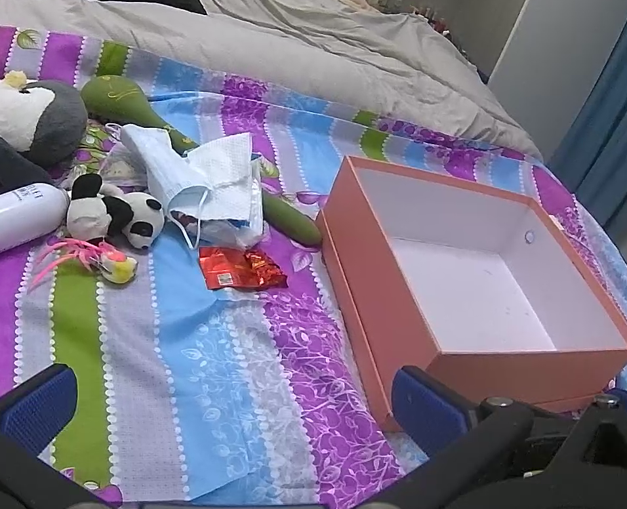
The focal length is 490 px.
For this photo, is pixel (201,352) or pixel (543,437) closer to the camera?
pixel (543,437)
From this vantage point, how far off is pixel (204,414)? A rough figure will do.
41cm
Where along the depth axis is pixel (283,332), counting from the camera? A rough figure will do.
50cm
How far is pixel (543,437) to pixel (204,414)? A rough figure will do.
36cm
